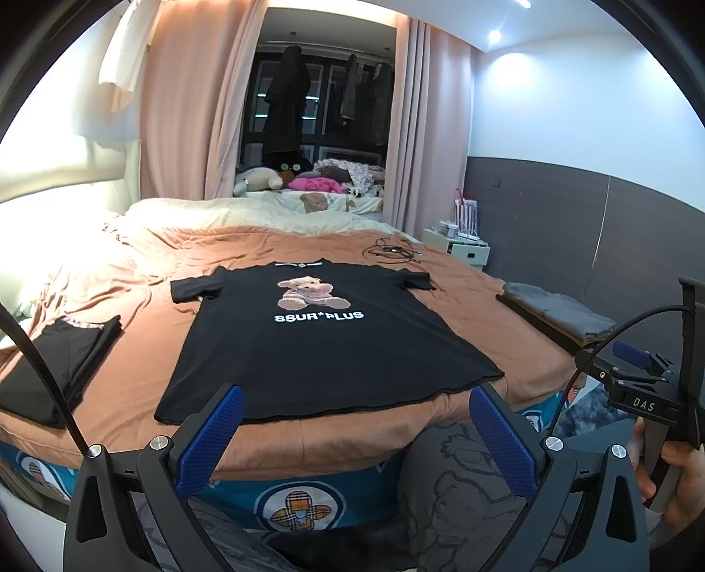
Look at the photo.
Query: What's the straight distance from the bed at x=132, y=396 over to pixel x=395, y=94, in centimeters? Roughly is fine.
Result: About 212 cm, straight-line.
Query: Estimate the camera's range to pixel x=448, y=150. (in centimeters) Roughly is fine.
Result: 178 cm.
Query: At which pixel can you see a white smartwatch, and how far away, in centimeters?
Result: I don't see any white smartwatch in this image.
